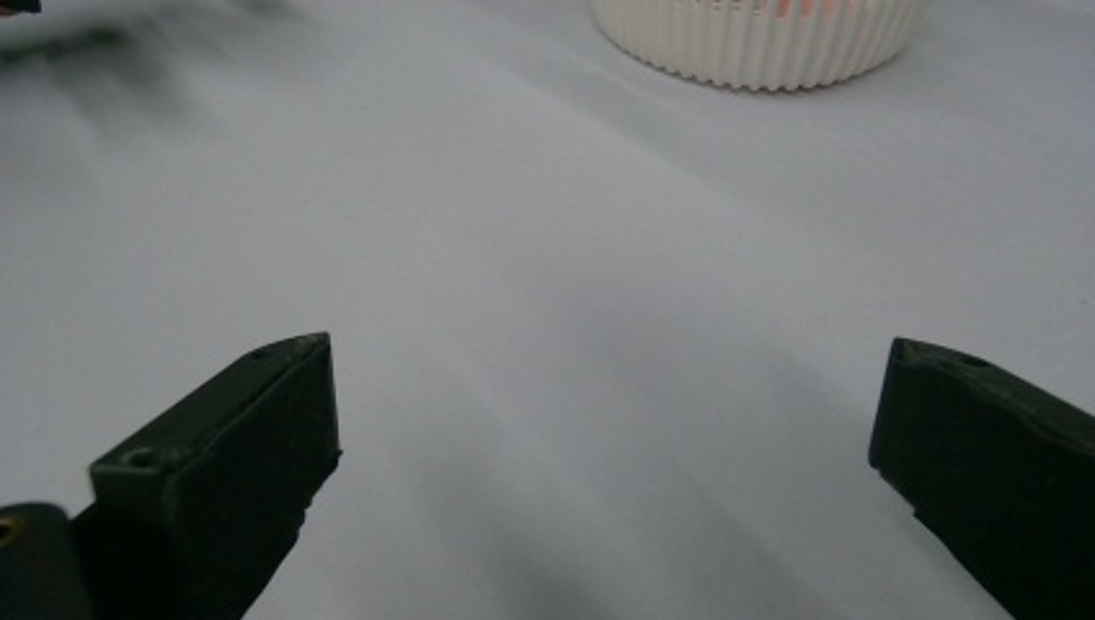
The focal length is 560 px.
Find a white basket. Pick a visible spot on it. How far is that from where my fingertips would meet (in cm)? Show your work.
Where the fingertips would meet: at (591, 342), depth ~ 11.2 cm
White basket: at (742, 45), depth ~ 21.2 cm
Forward = object depth - fingertip depth = 21.2 - 11.2 = 10.0 cm
Right of the fingertips ~ 6.5 cm
Down from the fingertips ~ -10.7 cm
Distance = sqrt(forward**2 + right**2 + down**2) = sqrt(10.0**2 + 6.5**2 + (-10.7)**2) = 16.0 cm
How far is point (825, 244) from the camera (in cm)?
17.3
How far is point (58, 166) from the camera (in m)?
0.245
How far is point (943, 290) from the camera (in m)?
0.157
